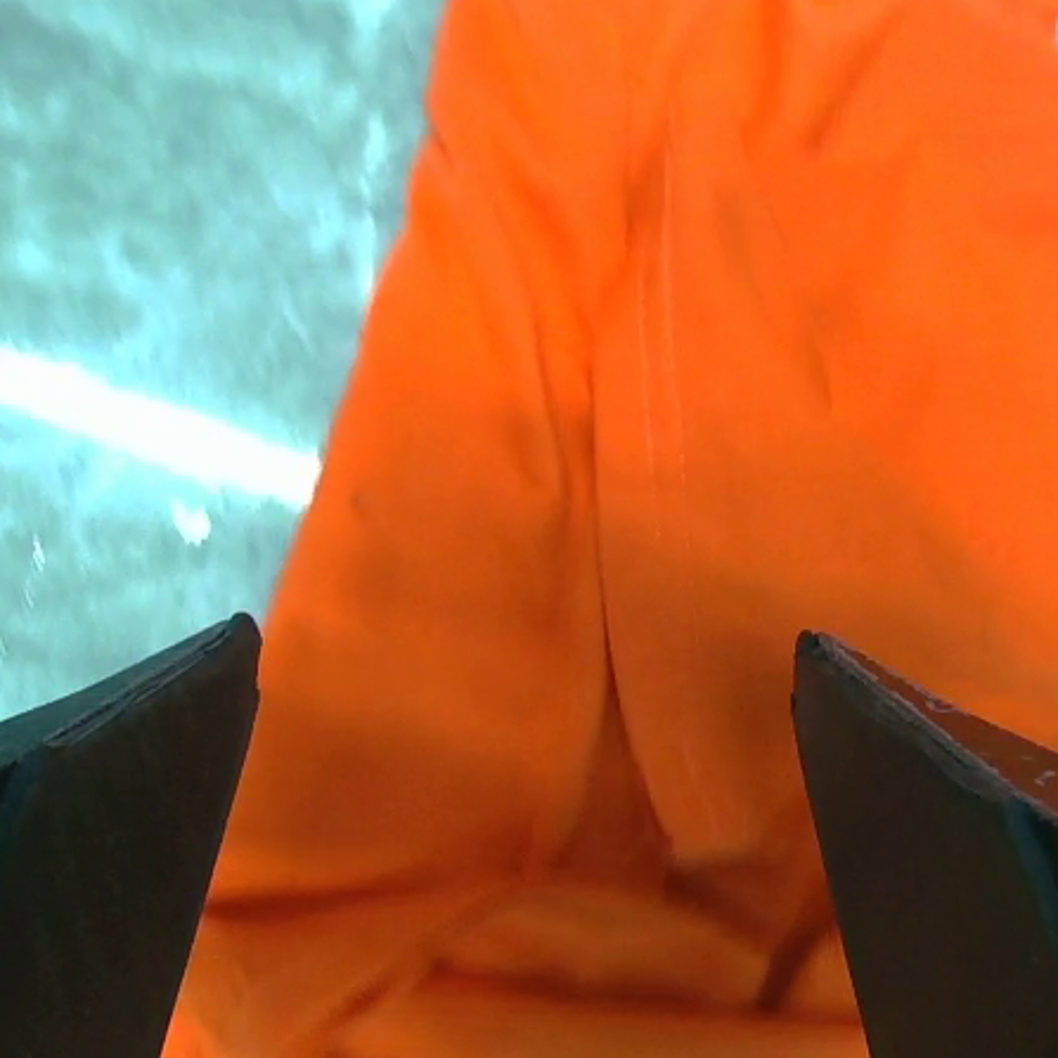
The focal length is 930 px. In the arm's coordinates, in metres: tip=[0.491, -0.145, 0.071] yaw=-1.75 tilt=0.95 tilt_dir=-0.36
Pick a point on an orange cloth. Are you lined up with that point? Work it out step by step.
Orange cloth: at (860, 301)
Where the gripper would land, going straight down: (479, 633)
Gap right in the picture: about 0.085 m
Gap up in the picture: about 0.075 m
Picture right, in the arm's axes = (cos(yaw), sin(yaw)) = (cos(-1.75), sin(-1.75)) = (-0.178, -0.984)
Picture up, in the arm's axes = (-sin(yaw), cos(yaw)) = (0.984, -0.178)
Move = gap right * picture right + gap up * picture up = 0.085 * (-0.178, -0.984) + 0.075 * (0.984, -0.178) = (0.059, -0.097) m
Target = tip + move = (0.491, -0.145) + (0.059, -0.097) = (0.550, -0.242) m
Distance to move = sqrt(0.059^2 + (-0.097)^2) = 0.114 m
Lined up (within 0.02 m)? 0.114 >= 0.02, so no
